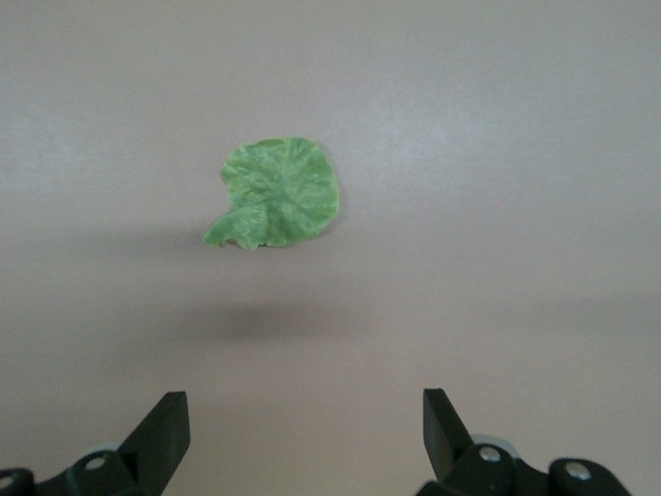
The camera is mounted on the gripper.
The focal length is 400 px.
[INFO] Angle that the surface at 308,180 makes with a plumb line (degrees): 89 deg
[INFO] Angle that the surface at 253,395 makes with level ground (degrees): 0 deg
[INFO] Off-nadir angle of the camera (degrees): 9 deg
